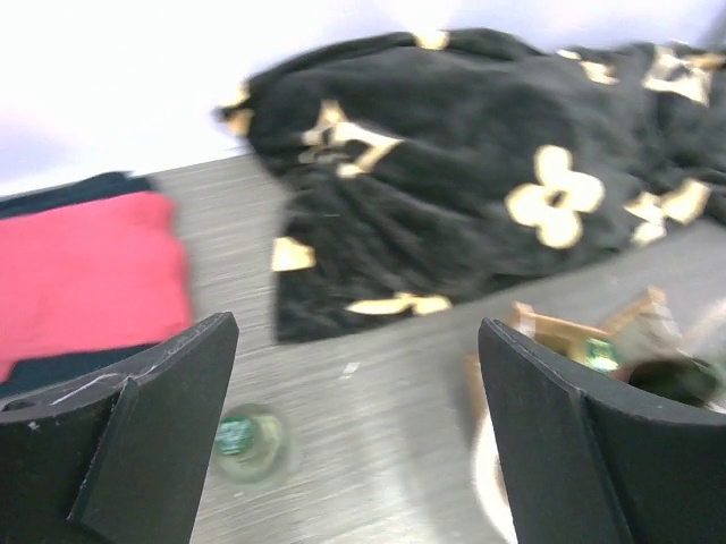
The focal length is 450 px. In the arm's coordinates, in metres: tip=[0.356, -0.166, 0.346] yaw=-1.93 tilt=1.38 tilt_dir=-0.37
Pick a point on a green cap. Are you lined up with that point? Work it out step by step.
Green cap: at (235, 433)
Where the gripper would land if lowered straight down: (346, 450)
Gap right in the picture ≈ -0.074 m
Gap up in the picture ≈ -0.011 m, after correcting for the viewing angle (in raw pixels, the point is above the landing spot)
Picture right, in the arm's axes = (cos(yaw), sin(yaw)) = (cos(-1.93), sin(-1.93)) = (-0.352, -0.936)
Picture up, in the arm's axes = (-sin(yaw), cos(yaw)) = (0.936, -0.352)
Move = gap right × picture right + gap up × picture up = -0.074 × (-0.352, -0.936) + (-0.011) × (0.936, -0.352) = (0.016, 0.073) m
Goal = tip + move = (0.356, -0.166) + (0.016, 0.073) = (0.372, -0.093) m
Length of the move = √(0.016² + 0.073²) = 0.075 m
Lined up (within 0.02 m)? 0.075 ≥ 0.02, so no
